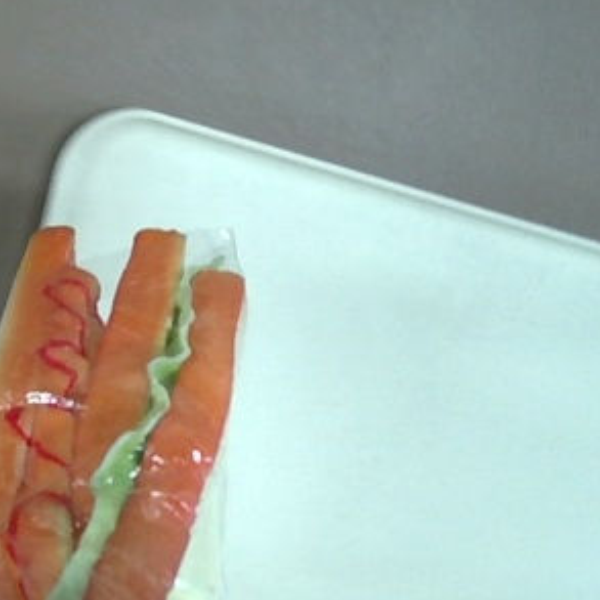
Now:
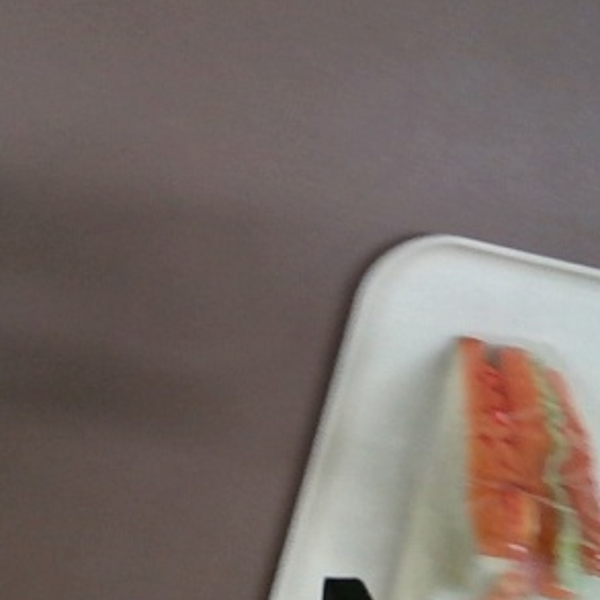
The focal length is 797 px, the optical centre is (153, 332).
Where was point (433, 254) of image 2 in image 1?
[131, 128]
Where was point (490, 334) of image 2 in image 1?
[184, 212]
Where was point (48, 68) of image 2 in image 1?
out of view
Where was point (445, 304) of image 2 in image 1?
[144, 179]
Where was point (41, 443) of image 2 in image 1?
out of view
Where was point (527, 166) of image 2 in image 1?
[219, 45]
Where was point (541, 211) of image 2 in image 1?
[232, 90]
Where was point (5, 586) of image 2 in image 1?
out of view
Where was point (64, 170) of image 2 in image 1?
out of view
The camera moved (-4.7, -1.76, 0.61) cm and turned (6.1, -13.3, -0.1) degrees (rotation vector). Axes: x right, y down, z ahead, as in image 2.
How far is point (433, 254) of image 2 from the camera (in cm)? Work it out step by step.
Match in image 1: (131, 128)
Lens distortion: small
Without the rotation = (131, 128) rotated by (-6.1, 13.3, 0.1) degrees = (317, 214)
Disparity in x = 317 - 433 = -116 px
Pixels from centre = 317 - 153 = 164 px
Depth = (focal length · move right - pixels from centre · move ahead) / disparity = (797 · (-4.7) - 164 · 0.61) / (-116) = (-3745.9 - 100.04) / (-116) = -3845.94 / (-116) = 33.2 cm
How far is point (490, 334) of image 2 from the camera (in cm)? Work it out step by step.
Match in image 1: (184, 212)
Lens distortion: small
Without the rotation = (184, 212) rotated by (-6.1, 13.3, 0.1) degrees = (373, 296)
Disparity in x = 373 - 490 = -117 px
Pixels from centre = 373 - 153 = 220 px
Depth = (focal length · move right - pixels from centre · move ahead) / disparity = (797 · (-4.7) - 220 · 0.61) / (-117) = (-3745.9 - 134.2) / (-117) = -3880.1 / (-117) = 33.2 cm
